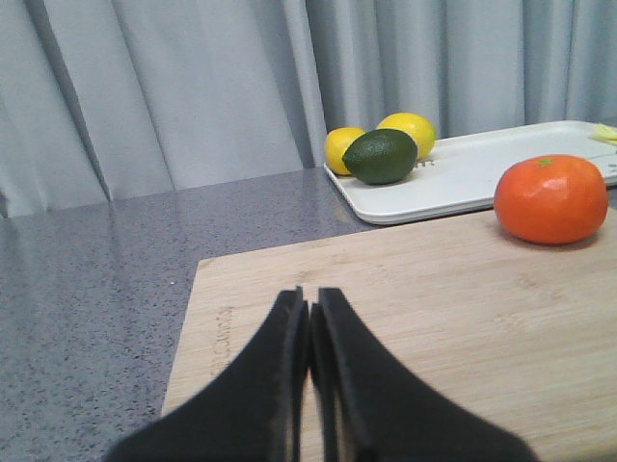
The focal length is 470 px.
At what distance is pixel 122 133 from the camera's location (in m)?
0.63

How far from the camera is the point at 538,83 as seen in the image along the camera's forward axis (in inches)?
29.08

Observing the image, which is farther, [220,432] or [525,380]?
[525,380]

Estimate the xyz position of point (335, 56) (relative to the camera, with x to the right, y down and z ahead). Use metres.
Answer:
(0.039, -0.223, 0.689)

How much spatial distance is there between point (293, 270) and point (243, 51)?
0.39 m

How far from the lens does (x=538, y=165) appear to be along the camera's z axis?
1.086 feet

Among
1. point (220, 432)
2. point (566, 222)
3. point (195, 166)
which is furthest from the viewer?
point (195, 166)

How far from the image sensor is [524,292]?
0.914 feet

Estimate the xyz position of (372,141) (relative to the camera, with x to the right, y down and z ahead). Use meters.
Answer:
(0.072, -0.078, 0.535)

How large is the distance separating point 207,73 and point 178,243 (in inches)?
10.54

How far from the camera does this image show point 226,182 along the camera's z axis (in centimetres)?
68.7

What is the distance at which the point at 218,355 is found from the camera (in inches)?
10.01

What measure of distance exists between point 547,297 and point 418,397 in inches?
9.12

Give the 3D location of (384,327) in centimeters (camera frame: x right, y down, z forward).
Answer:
(4.1, 6.5, 26.1)

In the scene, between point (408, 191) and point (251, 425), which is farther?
point (408, 191)

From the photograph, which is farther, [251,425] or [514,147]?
[514,147]

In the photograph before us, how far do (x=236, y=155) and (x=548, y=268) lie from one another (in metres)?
0.47

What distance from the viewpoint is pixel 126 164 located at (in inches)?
25.62

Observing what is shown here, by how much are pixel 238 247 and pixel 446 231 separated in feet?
0.62

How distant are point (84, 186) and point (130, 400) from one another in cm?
47.0

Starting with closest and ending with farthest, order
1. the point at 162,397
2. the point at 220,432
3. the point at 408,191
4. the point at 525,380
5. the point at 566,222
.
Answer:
the point at 220,432 → the point at 525,380 → the point at 162,397 → the point at 566,222 → the point at 408,191

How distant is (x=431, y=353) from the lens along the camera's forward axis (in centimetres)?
23.4

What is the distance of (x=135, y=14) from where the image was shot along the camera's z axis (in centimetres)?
59.9
